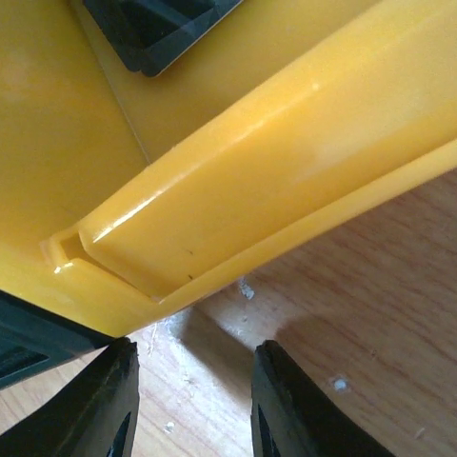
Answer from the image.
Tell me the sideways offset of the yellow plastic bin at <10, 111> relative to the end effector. Roughly 33 mm left.
